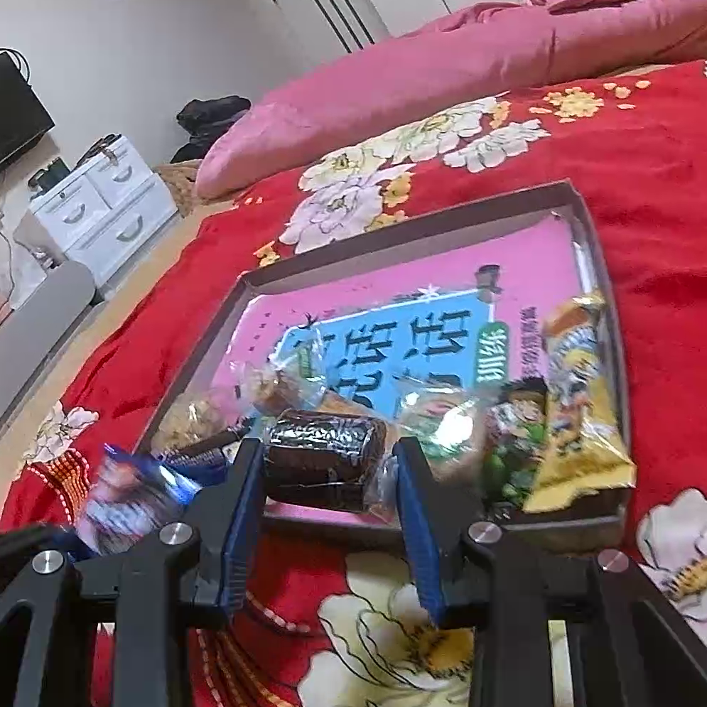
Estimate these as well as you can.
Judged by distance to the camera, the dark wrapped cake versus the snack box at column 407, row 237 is closer.
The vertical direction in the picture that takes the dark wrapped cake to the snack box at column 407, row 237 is up.
